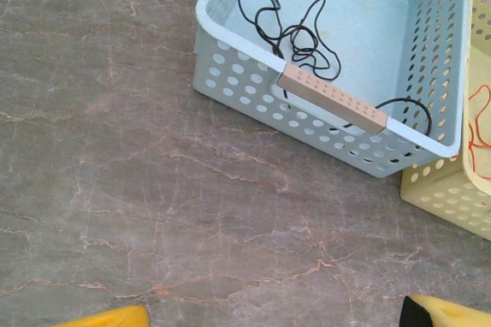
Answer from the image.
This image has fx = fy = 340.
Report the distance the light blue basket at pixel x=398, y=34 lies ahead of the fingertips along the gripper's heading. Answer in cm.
37.1 cm
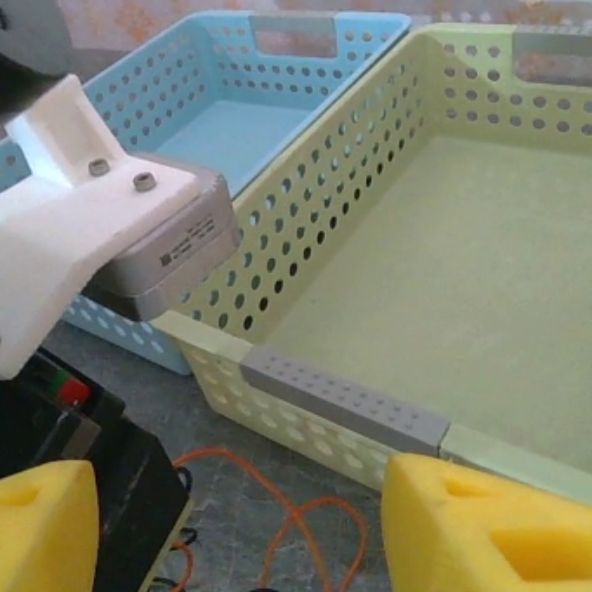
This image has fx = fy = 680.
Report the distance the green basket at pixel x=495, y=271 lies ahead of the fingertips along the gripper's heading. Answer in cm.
25.4 cm
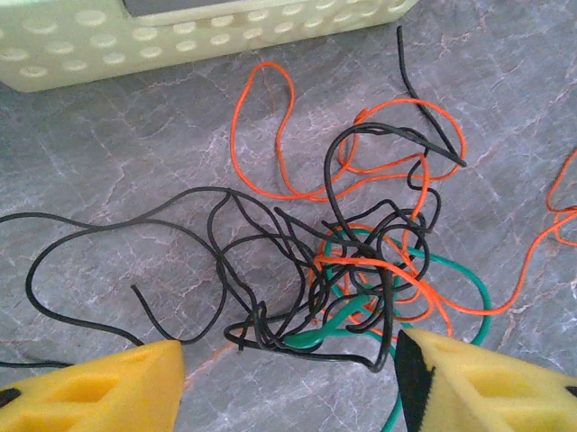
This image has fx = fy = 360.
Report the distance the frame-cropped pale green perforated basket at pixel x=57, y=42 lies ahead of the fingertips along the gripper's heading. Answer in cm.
6.2 cm
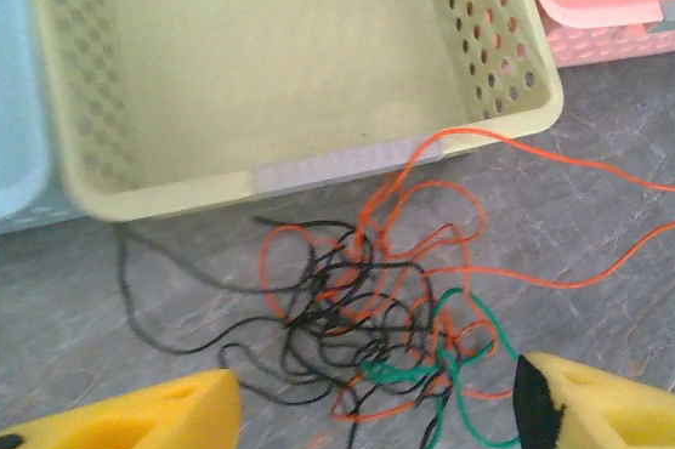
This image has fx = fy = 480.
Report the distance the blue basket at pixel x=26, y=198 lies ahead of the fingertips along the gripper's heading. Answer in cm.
8.1 cm
